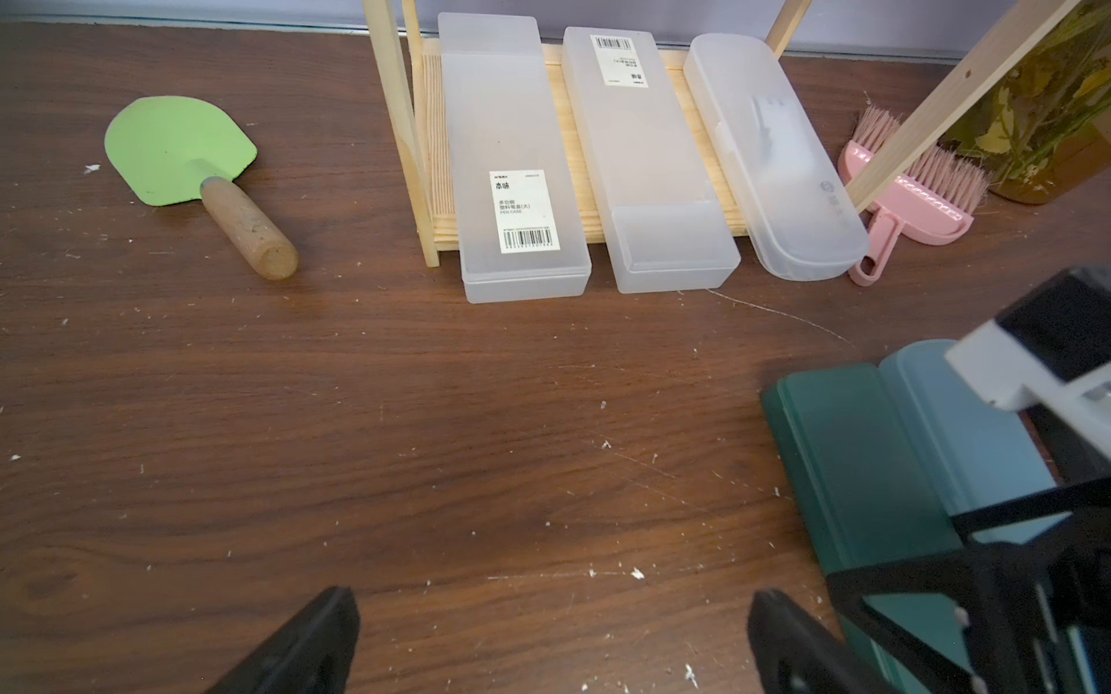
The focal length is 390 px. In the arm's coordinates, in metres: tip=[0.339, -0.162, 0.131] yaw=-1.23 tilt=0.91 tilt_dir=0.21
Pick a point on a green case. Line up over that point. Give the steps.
Green case: at (854, 469)
Spot straight below the gripper: (520, 577)
Error right in the picture ≈ 0.189 m
Error up in the picture ≈ 0.052 m
Picture right, in the arm's axes = (cos(yaw), sin(yaw)) = (cos(-1.23), sin(-1.23)) = (0.334, -0.942)
Picture up, in the arm's axes = (-sin(yaw), cos(yaw)) = (0.942, 0.334)
Move = error right × picture right + error up × picture up = 0.189 × (0.334, -0.942) + 0.052 × (0.942, 0.334) = (0.112, -0.161) m
Goal = tip + move = (0.339, -0.162) + (0.112, -0.161) = (0.451, -0.323) m
Distance to move = √(0.112² + (-0.161)²) = 0.196 m
Lined up already (within 0.02 m)? 0.196 ≥ 0.02, so no
